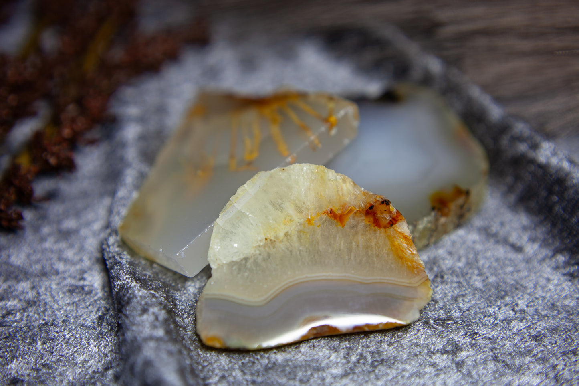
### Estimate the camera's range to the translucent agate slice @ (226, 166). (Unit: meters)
0.108 m

